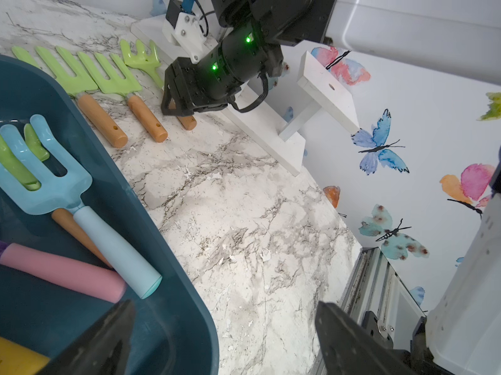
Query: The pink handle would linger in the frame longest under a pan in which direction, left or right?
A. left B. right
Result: A
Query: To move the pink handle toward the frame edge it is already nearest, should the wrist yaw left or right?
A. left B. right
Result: B
